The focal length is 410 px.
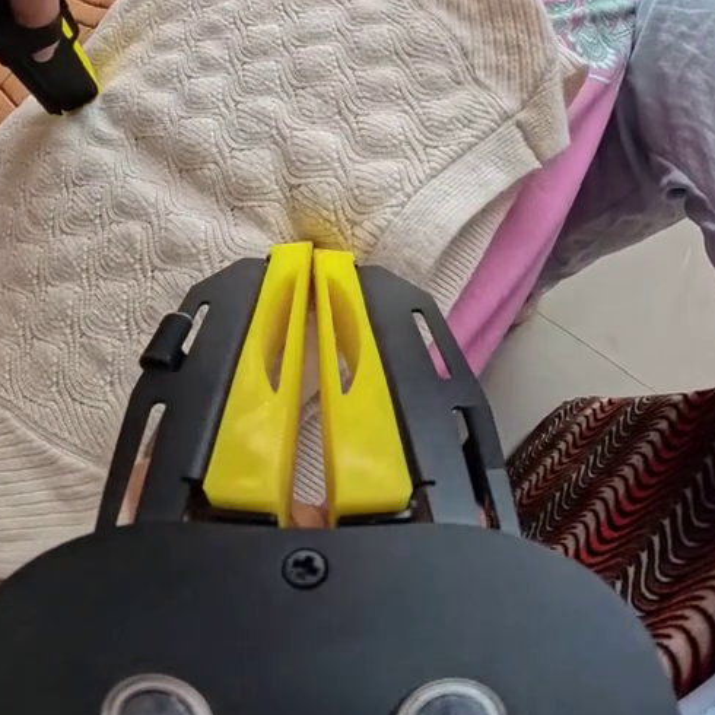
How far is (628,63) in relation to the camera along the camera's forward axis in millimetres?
203

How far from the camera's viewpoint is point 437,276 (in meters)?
0.17

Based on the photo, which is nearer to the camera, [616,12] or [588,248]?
[616,12]

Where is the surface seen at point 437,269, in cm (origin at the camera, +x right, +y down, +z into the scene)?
(3.3, -3.5, 16.5)

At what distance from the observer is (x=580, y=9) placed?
175 millimetres

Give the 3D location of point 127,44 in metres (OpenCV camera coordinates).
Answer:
(-0.130, -0.167, 0.159)

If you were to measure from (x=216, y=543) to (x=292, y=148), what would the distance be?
0.15m

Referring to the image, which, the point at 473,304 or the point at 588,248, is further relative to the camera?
the point at 588,248

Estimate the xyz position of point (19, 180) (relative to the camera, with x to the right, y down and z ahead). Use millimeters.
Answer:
(-172, -79, 150)

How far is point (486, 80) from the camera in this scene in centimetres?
16.0

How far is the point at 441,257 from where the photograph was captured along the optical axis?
0.543 ft

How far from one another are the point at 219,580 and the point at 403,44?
0.21m

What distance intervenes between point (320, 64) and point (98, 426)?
0.623 feet

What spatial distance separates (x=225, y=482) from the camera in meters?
0.07

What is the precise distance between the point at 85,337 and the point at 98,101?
0.13 m

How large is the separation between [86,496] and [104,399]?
0.04 meters

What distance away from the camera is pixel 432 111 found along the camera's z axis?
0.524ft

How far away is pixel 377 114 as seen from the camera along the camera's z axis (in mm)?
159

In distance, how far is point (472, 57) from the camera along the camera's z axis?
0.16m

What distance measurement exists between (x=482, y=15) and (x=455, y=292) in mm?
143
